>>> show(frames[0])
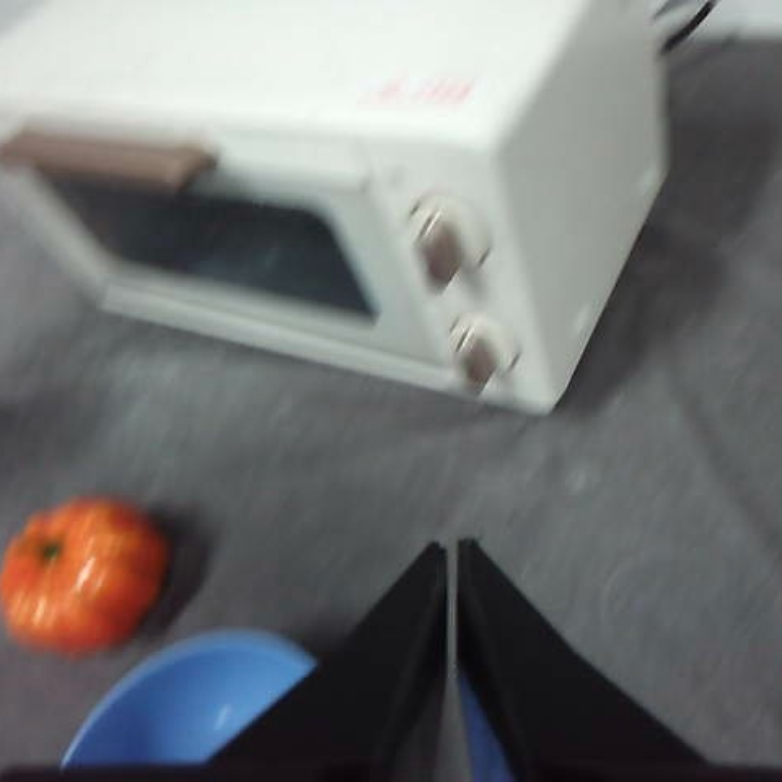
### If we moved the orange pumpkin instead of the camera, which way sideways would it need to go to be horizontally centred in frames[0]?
Right.

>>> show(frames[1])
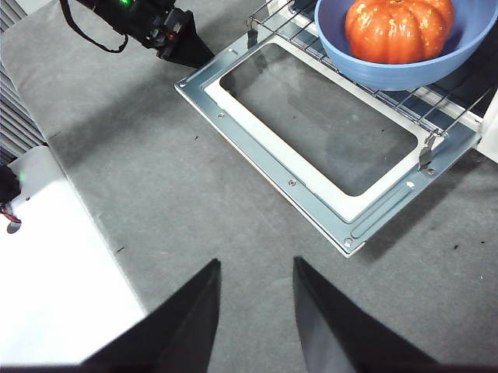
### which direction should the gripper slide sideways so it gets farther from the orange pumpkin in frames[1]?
Left.

